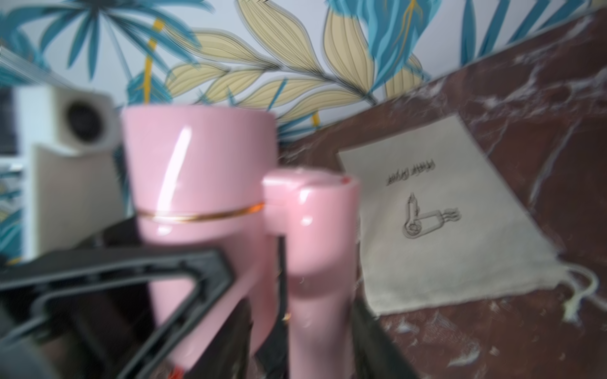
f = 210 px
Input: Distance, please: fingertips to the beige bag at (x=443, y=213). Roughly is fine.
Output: Approx. 12 inches
